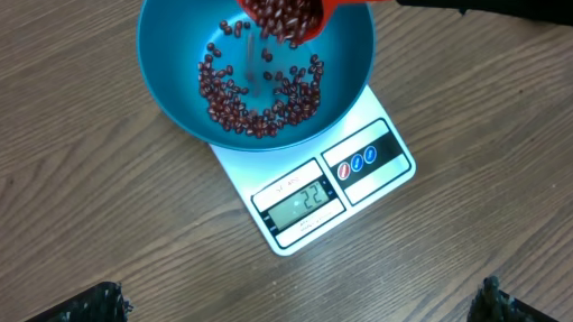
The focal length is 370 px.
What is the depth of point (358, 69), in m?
0.28
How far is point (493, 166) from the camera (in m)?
0.36
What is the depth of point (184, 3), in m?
0.28
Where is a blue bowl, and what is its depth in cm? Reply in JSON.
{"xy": [191, 1], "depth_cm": 29.0}
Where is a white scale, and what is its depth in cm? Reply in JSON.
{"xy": [305, 184], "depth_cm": 32.3}
